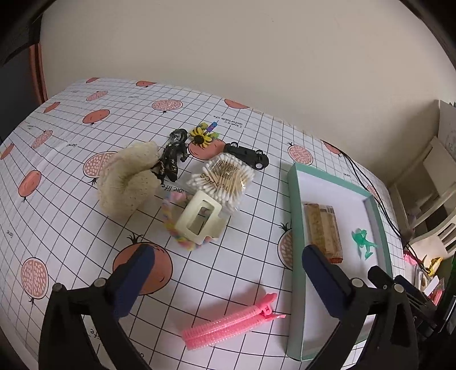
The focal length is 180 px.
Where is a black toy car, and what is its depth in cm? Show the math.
Location: (257, 159)
Edge pixels: (228, 143), (268, 165)
Span in pixels = √((268 - 228)² + (165 - 143)²) = 46 px
Physical span ≈ 7.1 cm
Depth = focal length · physical span / span in pixels = 180 · 7.1 / 46 = 27.8 cm
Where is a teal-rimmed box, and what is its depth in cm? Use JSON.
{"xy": [298, 230], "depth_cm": 21.3}
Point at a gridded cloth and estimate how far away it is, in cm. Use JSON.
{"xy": [184, 301], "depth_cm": 15.5}
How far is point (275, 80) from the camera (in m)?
0.371
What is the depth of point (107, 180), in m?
0.173
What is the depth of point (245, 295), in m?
0.172
